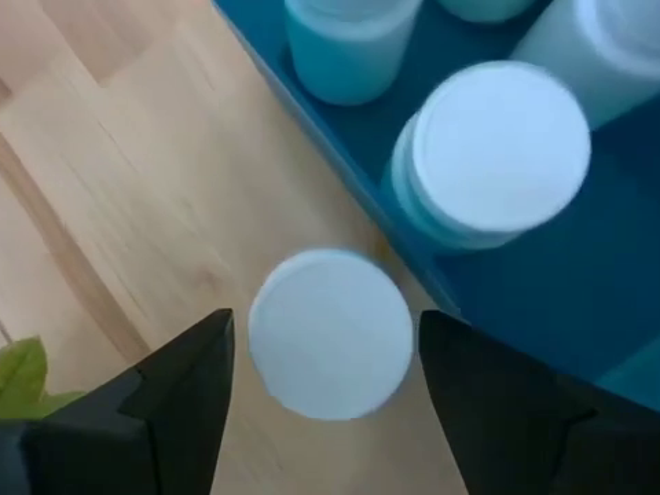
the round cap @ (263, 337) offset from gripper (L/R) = Left: 0.016 m.
